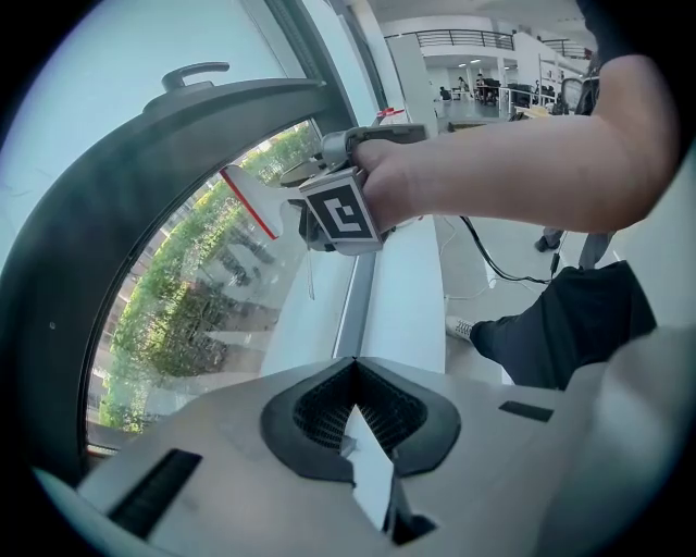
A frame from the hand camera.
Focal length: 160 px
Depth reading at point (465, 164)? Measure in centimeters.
approx. 7.8 cm
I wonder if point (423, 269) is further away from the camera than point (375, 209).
yes
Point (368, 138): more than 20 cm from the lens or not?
no
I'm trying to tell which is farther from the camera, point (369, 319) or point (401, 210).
point (369, 319)
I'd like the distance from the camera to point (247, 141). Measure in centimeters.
approx. 17.4 cm
